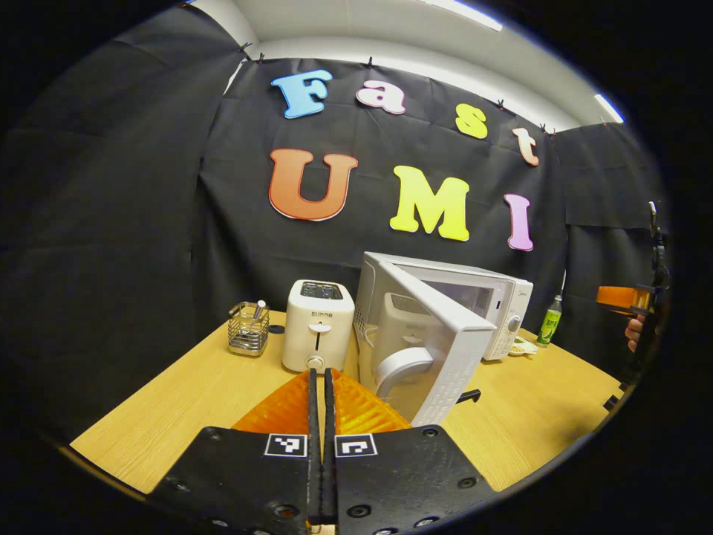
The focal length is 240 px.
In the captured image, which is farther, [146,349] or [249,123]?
[249,123]

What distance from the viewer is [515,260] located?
0.889 m

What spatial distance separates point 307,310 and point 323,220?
475 mm

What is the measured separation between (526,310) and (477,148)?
32.57 inches

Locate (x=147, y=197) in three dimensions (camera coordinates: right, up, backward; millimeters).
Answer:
(-563, 229, -434)

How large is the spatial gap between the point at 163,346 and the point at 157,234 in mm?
411

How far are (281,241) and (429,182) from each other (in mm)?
600

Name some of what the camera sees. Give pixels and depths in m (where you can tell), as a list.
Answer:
- curved white handle [403, 366]: 0.135 m
- white toaster [318, 334]: 0.368 m
- table [187, 402]: 0.208 m
- wire basket [247, 338]

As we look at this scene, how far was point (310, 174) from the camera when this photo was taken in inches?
29.37

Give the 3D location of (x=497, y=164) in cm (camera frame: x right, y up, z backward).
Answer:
(66.4, 52.8, -85.5)

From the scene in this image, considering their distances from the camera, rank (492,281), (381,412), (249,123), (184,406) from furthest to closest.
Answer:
(249,123), (492,281), (184,406), (381,412)

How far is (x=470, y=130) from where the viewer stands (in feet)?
2.723

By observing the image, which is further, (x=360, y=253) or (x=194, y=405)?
(x=360, y=253)

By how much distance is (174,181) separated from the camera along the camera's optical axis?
519 millimetres

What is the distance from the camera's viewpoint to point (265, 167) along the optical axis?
70.4 cm

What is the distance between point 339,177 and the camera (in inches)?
30.20

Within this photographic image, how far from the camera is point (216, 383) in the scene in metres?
0.275

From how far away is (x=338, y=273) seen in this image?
2.577ft
